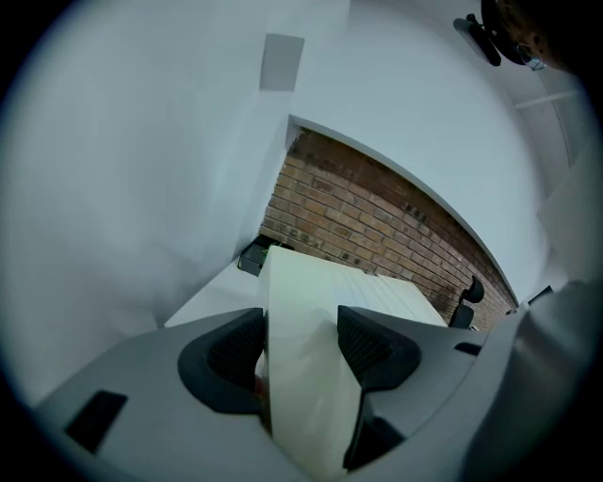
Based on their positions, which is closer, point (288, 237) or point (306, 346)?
point (306, 346)

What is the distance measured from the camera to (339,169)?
70.7 cm

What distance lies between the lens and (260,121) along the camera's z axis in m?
0.400

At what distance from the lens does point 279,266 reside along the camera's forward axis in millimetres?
124

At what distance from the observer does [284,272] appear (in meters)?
0.121

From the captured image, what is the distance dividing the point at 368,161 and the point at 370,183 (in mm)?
122

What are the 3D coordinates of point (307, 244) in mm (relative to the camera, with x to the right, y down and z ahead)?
(31, 24, 824)

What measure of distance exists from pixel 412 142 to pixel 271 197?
2.549ft

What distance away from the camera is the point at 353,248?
32.06 inches

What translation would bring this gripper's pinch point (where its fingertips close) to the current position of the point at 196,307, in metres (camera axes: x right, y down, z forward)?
(-0.308, 0.138, 0.217)

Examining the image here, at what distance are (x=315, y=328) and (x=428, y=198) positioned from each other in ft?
3.414

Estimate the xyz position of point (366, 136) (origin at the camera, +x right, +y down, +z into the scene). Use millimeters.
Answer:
(281, -460, 512)

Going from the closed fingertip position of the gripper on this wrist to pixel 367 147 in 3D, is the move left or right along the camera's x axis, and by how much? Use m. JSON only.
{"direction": "right", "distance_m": 0.286}

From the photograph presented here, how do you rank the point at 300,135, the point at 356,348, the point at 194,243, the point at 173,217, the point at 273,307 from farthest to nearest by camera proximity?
the point at 300,135 > the point at 194,243 > the point at 173,217 > the point at 273,307 > the point at 356,348

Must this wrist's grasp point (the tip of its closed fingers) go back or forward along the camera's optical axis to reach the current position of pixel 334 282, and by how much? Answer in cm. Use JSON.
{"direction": "forward", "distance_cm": 2.1}

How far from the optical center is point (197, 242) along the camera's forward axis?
38.7 centimetres

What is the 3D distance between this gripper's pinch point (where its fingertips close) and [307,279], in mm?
24

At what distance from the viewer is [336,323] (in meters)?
0.101

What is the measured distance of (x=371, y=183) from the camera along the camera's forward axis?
2.339 ft

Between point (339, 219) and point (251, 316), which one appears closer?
point (251, 316)

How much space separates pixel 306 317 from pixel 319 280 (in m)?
0.039

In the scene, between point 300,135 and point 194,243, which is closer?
point 194,243

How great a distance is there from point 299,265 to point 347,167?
74.7 cm

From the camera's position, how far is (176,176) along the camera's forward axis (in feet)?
0.797

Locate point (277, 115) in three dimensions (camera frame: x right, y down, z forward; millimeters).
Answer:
(-98, -497, 452)

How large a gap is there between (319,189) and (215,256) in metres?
0.601

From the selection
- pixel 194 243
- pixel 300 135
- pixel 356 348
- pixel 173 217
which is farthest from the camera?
pixel 300 135
